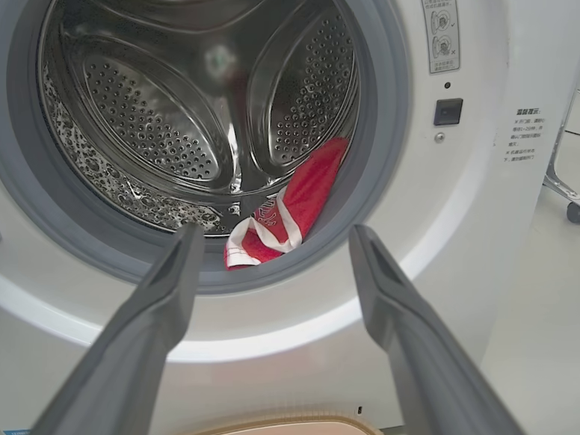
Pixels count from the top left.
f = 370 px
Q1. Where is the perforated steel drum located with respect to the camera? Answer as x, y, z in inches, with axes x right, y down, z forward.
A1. -5.2, -7.8, 23.8

